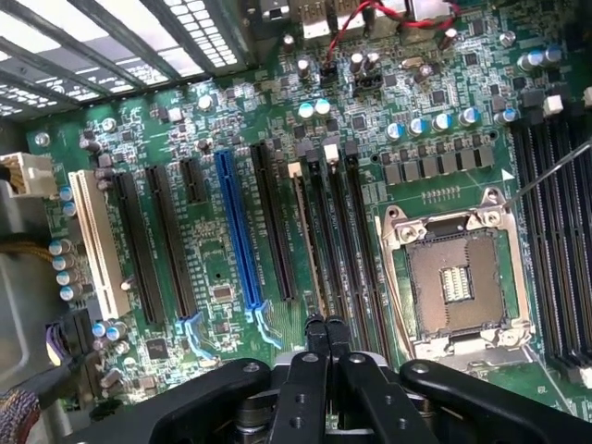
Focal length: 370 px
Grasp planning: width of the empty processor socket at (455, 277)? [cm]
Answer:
4.8
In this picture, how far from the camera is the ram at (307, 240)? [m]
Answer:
0.209
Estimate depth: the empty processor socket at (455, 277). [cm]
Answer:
20.9
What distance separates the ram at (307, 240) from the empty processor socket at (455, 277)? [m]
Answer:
0.088
